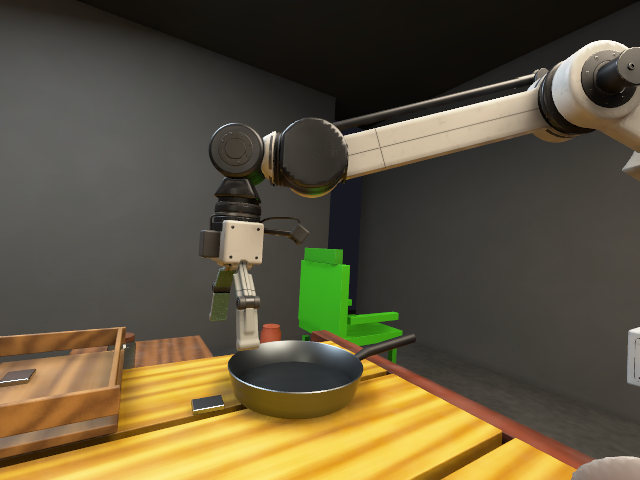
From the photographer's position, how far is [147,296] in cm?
243.8

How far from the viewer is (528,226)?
2420 mm

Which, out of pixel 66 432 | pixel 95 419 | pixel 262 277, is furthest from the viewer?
pixel 262 277

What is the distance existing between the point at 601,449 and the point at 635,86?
205.5 centimetres

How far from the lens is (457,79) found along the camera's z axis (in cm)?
292.6

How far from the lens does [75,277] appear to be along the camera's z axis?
2.197 m

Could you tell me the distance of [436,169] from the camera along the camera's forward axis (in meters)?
3.201

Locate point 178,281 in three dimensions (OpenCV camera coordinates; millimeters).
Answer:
(-1202, 353, 2557)

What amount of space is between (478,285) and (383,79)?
2183mm

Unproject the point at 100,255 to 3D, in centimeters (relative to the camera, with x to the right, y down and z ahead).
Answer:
(-165.9, 11.7, 227.4)

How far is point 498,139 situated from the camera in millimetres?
462

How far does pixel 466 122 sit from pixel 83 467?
0.655 metres

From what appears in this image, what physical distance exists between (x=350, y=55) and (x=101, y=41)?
6.427 ft

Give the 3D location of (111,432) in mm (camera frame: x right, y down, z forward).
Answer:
(-261, 241, 376)

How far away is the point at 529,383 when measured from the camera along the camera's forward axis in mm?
2348

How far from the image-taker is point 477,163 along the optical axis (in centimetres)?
281.6

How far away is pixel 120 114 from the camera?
7.665ft

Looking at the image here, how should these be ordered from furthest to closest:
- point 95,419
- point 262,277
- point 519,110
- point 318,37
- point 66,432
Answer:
point 262,277 → point 318,37 → point 519,110 → point 95,419 → point 66,432

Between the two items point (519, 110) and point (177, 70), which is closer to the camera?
point (519, 110)

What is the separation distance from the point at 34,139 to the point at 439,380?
340.7 centimetres

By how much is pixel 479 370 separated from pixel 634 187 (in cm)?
171.6

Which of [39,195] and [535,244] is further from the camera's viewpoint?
[535,244]
